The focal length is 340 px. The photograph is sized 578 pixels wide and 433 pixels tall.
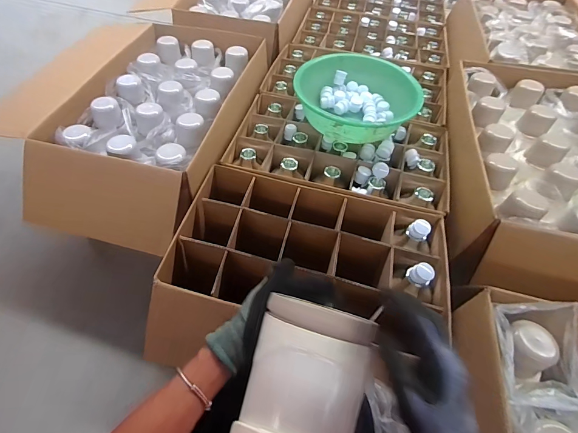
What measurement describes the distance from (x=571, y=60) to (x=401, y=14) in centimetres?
67.9

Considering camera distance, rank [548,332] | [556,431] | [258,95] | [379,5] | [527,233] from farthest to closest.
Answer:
[379,5], [258,95], [527,233], [548,332], [556,431]

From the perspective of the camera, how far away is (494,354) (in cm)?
59.5

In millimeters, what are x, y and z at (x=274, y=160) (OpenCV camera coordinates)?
(-47, -162, 988)

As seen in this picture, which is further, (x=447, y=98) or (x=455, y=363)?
(x=447, y=98)

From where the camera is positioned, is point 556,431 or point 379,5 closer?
point 556,431

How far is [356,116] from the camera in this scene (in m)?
1.082

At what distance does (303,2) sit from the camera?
1549 millimetres

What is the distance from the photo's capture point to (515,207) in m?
0.856

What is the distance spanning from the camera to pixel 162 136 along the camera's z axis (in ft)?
3.245

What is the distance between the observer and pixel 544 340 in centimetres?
63.4

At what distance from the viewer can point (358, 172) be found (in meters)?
0.954

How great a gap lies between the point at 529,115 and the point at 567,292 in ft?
1.860

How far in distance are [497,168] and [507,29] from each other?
2.821ft

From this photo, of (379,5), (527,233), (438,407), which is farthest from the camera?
(379,5)

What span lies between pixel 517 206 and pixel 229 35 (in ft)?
3.637

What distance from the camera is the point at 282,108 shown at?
1100 mm

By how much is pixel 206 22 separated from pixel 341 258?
3.733 feet

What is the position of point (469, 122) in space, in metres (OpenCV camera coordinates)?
(0.499, -0.265, 1.018)

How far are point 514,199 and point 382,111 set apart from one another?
42.1 cm

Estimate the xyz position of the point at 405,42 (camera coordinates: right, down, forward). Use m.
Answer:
(0.466, -0.710, 1.453)

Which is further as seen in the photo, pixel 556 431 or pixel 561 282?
pixel 561 282

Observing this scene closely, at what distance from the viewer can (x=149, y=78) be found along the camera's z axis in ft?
3.565
